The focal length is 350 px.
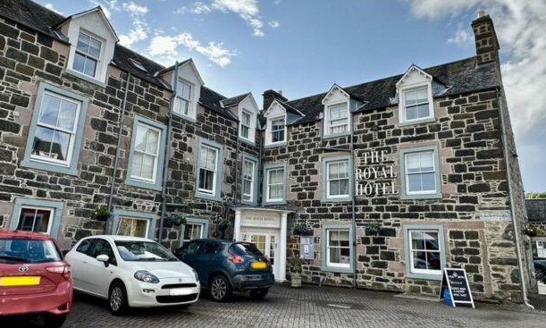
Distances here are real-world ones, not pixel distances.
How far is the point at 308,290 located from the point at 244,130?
845 centimetres

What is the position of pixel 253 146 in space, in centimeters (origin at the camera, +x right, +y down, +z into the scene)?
(-103, -93, 1808)

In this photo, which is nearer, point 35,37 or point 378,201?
point 35,37

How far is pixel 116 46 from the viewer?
46.4 ft

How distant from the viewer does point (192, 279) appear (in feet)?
26.2

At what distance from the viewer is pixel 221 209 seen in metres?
15.5

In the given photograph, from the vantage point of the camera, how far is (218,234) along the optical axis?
15.1m

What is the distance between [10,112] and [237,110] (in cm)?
964

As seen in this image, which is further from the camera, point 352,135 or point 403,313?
point 352,135

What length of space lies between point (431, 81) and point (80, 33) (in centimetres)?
1316

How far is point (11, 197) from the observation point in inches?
366

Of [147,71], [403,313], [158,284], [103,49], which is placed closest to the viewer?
[158,284]

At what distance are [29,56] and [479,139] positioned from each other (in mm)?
15128

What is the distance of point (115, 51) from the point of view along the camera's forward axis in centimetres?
1357

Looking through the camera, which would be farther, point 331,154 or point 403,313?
point 331,154

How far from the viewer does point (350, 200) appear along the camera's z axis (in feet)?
50.0

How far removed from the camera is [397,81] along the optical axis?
16.2m

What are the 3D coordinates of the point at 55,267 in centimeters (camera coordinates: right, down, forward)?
(-364, 174, 581)

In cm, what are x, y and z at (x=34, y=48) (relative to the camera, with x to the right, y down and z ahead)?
(-705, -341, 1024)

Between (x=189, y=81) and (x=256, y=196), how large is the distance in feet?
21.5

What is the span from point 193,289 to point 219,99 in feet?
39.9

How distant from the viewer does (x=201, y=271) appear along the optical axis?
34.1 feet

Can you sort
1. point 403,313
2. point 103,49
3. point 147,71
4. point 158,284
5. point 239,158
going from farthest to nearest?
point 239,158 > point 147,71 > point 103,49 > point 403,313 > point 158,284
